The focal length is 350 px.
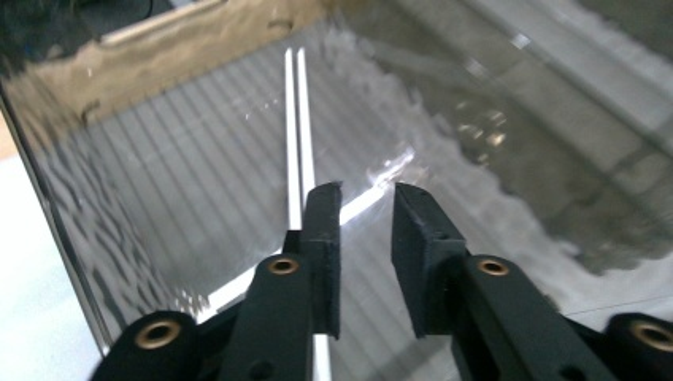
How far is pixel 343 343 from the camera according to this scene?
161 mm

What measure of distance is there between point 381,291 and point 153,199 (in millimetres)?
133

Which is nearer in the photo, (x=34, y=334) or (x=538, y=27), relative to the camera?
(x=34, y=334)

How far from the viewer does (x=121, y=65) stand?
0.207 metres

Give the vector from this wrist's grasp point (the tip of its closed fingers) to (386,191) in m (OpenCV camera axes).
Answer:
(0.019, -0.007, 0.081)

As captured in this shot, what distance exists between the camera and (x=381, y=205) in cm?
19.1

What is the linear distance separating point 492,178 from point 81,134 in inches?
9.31

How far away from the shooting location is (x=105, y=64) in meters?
0.202

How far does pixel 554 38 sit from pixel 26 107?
0.320 meters

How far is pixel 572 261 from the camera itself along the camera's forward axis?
7.15 inches

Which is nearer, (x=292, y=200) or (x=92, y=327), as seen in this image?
(x=92, y=327)

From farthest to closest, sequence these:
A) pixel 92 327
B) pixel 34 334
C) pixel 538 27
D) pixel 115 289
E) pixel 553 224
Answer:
pixel 538 27 > pixel 553 224 > pixel 34 334 > pixel 115 289 > pixel 92 327

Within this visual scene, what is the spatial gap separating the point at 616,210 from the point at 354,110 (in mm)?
155

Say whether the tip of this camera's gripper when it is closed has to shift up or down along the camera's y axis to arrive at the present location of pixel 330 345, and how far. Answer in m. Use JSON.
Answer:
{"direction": "down", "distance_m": 0.065}

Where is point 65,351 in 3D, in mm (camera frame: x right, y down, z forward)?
(-123, 73, 155)

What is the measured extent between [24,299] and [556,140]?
0.964ft

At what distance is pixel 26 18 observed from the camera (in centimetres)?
16.7

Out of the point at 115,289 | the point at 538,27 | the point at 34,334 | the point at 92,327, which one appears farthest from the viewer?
the point at 538,27

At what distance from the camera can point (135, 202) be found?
0.188 metres

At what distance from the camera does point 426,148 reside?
0.673 ft

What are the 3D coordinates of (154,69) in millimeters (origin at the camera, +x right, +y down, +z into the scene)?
(-116, -78, 219)

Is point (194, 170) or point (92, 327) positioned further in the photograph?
point (194, 170)

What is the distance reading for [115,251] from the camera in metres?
0.134

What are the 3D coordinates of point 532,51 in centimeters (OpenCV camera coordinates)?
(14.2, -10.1, 24.8)

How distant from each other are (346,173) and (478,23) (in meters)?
0.098

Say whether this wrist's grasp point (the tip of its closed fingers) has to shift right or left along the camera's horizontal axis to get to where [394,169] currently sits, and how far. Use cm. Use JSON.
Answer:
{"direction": "right", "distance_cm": 2.4}

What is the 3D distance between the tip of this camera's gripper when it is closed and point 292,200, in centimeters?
8.2
